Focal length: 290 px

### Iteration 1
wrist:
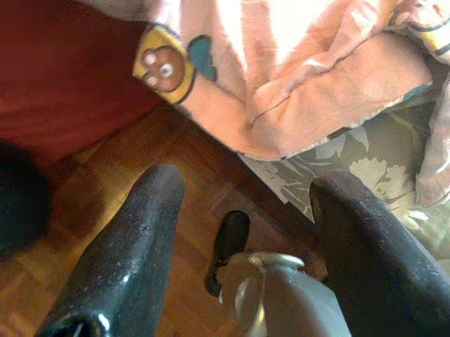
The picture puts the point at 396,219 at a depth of 2.7 inches.

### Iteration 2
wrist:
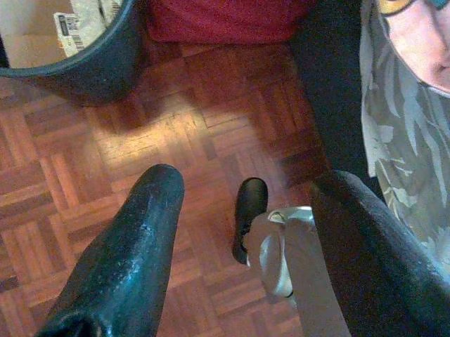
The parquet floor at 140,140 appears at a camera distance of 26.1 inches.
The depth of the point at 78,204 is 25.7 inches.
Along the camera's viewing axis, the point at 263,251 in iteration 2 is 14.4 inches out.
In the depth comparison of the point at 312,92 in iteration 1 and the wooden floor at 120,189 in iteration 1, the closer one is the point at 312,92 in iteration 1.
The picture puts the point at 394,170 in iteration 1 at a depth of 11.7 inches.
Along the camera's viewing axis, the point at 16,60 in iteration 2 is 19.3 inches out.
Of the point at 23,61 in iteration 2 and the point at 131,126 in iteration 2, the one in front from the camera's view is the point at 23,61 in iteration 2.
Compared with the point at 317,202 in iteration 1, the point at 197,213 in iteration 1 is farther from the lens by 23.0 inches.
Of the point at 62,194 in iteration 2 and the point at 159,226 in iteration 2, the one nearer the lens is the point at 159,226 in iteration 2.
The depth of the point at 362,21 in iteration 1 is 8.5 inches.
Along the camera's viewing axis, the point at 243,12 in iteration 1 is 9.9 inches out.
